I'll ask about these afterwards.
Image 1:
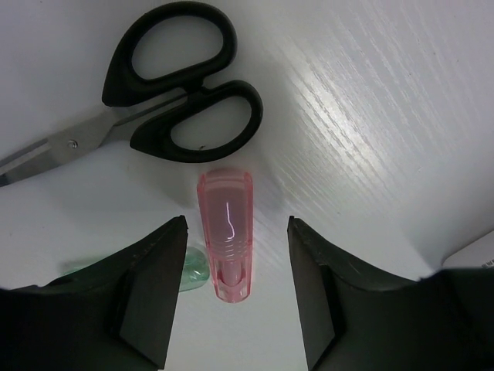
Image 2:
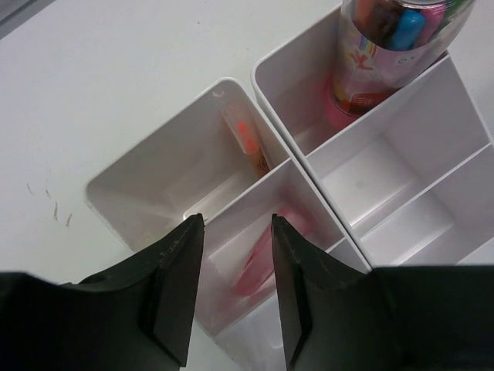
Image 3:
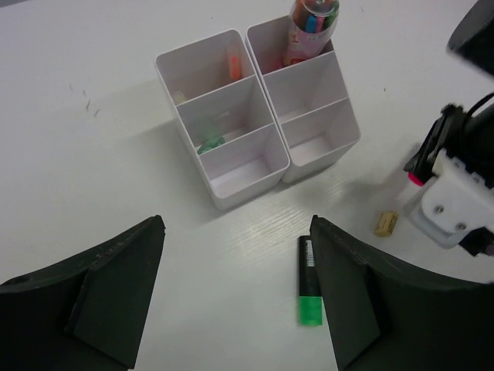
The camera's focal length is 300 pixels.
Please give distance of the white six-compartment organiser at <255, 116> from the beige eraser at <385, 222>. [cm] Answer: 21.5
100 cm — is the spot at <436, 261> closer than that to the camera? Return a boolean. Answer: true
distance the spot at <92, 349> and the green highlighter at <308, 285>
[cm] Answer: 30.8
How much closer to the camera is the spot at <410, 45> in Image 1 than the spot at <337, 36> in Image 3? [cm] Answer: 36.8
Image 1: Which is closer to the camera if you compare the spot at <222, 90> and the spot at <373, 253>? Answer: spot at <222, 90>
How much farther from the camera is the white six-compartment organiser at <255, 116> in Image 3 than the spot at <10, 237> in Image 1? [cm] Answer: 21.7
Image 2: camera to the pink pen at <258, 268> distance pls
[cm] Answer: 24.9
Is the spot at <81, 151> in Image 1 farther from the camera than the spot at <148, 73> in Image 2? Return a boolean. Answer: false
